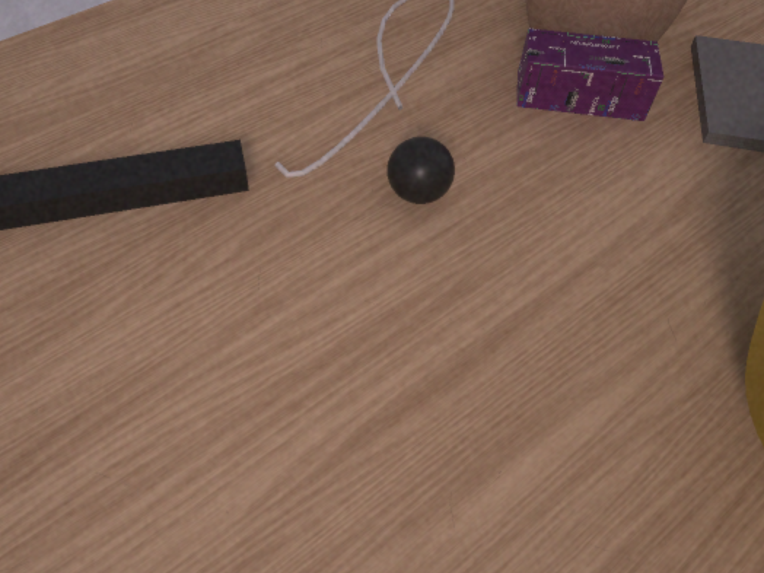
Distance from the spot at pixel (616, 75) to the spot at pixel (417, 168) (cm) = 15.6
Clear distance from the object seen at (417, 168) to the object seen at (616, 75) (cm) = 8.8
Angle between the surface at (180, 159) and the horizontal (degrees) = 0
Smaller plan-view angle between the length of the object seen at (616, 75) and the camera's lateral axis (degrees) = 8
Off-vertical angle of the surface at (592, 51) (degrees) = 90
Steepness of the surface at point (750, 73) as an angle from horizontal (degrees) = 0
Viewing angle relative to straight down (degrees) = 35
